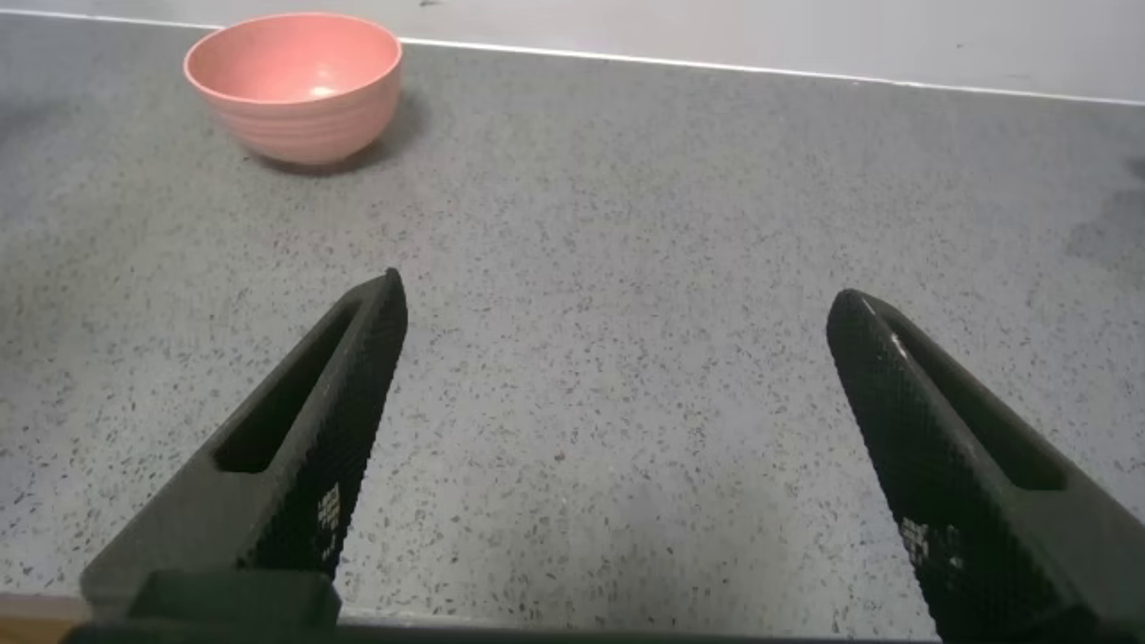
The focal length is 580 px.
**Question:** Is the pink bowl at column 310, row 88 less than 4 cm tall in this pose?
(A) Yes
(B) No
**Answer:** B

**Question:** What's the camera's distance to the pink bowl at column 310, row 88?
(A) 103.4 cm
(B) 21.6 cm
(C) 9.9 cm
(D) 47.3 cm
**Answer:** D

